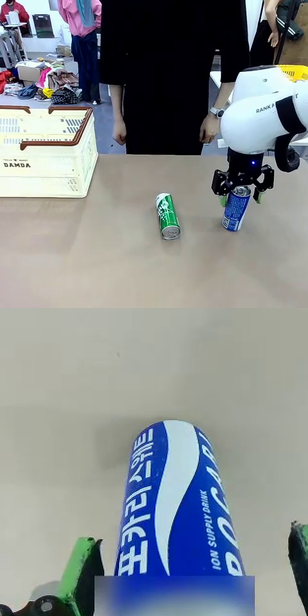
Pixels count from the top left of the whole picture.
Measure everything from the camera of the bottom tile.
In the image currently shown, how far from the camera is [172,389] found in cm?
20.7

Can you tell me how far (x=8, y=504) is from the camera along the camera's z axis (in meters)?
0.251

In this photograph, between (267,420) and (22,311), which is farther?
(267,420)

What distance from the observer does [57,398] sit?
0.211m

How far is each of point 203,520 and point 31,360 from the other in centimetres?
13.9

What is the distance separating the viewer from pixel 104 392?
8.19 inches

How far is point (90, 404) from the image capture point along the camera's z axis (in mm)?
212

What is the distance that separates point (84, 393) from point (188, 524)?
11.3cm

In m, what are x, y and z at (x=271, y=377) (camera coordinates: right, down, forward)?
(0.070, -0.051, 0.201)

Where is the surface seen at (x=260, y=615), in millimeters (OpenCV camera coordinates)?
(101, 154, 319)

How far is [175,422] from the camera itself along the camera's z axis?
209mm

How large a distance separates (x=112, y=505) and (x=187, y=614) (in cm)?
16.0

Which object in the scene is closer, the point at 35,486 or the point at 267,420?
the point at 267,420

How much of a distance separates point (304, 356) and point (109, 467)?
143 millimetres

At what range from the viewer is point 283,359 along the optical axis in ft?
0.642

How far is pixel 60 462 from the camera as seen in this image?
0.764 feet

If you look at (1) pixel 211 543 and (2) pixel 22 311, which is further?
(2) pixel 22 311
